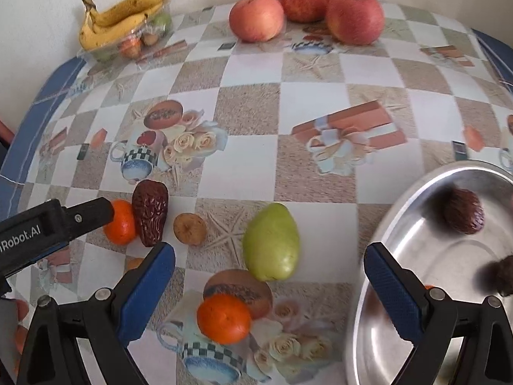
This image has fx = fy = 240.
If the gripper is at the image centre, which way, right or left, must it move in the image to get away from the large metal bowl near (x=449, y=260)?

left

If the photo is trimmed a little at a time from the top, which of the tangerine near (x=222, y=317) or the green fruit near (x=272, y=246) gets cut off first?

the green fruit

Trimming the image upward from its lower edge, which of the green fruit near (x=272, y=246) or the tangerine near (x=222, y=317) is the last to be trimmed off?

the green fruit

